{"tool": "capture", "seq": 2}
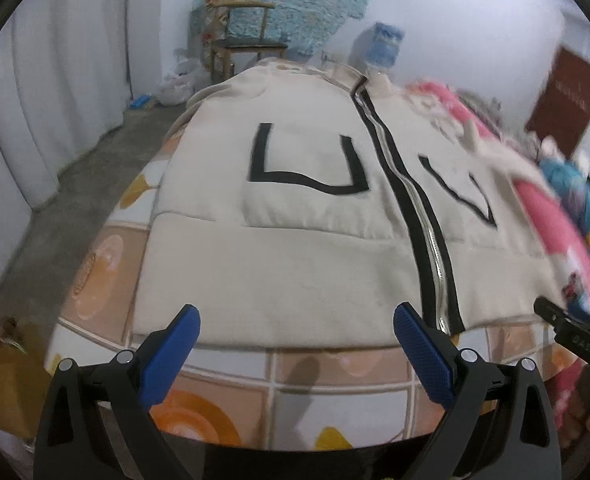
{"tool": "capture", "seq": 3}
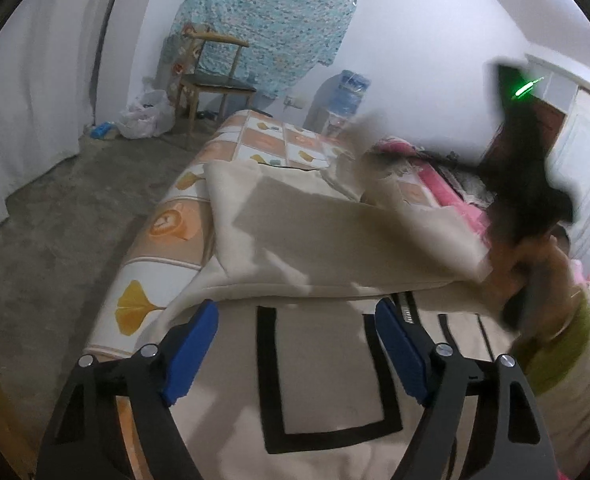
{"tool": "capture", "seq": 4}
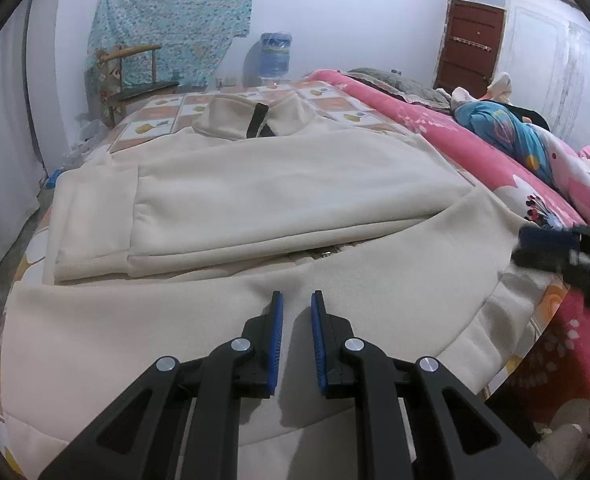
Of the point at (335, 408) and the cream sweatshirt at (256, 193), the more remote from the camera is the cream sweatshirt at (256, 193).
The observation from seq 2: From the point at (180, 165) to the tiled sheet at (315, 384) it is 25 cm.
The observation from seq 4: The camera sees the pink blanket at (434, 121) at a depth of 45 cm.
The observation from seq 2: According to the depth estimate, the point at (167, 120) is 120 cm from the camera.
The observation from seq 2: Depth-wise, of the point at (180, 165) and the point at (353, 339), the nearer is the point at (353, 339).
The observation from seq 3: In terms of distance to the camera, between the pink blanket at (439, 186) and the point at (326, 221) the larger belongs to the pink blanket at (439, 186).
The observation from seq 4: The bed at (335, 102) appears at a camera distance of 54 cm.
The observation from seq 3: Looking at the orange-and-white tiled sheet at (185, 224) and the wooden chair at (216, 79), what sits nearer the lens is the orange-and-white tiled sheet.
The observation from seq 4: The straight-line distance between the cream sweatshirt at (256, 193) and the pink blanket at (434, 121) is 49 cm.
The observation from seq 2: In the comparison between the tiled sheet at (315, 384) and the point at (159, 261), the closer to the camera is the tiled sheet at (315, 384).
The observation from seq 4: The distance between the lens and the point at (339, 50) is 170 cm.
